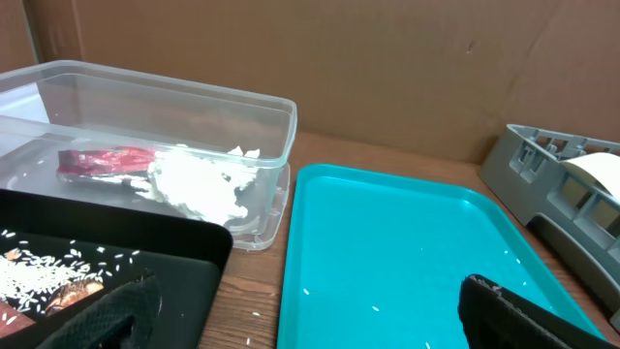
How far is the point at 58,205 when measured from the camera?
10.91 inches

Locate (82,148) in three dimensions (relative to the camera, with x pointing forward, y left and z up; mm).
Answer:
(282, 206, 24)

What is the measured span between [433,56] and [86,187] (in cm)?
52.5

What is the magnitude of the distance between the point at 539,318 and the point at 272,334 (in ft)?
0.739

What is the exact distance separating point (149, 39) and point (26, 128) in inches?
13.73

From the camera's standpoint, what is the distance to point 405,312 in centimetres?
29.0

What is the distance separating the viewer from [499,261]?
1.241 ft

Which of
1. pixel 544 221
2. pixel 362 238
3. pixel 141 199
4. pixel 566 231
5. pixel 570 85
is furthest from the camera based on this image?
pixel 570 85

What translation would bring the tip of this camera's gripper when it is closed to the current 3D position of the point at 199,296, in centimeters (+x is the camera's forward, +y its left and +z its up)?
(16.8, 9.3, -6.8)

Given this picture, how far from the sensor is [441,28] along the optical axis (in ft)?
1.658

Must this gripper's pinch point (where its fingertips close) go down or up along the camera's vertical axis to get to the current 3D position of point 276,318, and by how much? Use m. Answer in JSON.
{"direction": "down", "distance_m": 0.088}

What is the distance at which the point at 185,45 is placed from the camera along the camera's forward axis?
551 millimetres

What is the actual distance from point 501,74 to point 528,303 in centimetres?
57.9

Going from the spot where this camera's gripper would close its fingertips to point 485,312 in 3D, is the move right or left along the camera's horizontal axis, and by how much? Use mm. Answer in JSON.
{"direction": "right", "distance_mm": 47}

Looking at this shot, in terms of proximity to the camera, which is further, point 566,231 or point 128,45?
point 128,45

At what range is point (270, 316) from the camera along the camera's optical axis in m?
0.267

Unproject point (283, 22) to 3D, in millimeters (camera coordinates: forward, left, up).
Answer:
(517, 45, 252)

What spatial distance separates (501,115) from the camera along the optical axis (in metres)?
0.576

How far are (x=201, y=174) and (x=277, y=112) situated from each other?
0.163 m

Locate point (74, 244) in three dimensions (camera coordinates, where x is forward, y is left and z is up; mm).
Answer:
(287, 218, -64)

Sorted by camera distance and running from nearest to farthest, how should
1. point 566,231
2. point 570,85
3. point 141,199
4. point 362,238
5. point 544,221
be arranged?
point 141,199, point 362,238, point 566,231, point 544,221, point 570,85

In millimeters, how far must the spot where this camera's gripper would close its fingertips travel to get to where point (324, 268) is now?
232

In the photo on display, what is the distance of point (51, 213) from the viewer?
0.280 metres

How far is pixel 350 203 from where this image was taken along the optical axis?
42.8 centimetres

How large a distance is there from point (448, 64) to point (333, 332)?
0.472m

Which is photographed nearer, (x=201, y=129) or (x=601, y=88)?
(x=201, y=129)

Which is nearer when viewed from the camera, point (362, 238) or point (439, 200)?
point (362, 238)
